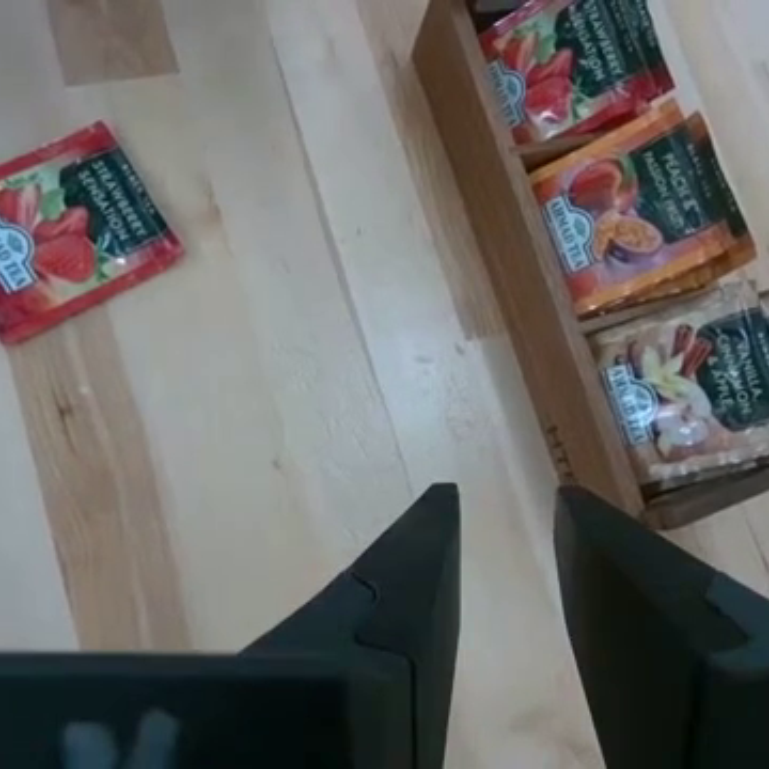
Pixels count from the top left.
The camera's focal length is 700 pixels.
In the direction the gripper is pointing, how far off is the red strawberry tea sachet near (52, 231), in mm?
174
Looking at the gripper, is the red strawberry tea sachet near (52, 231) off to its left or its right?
left
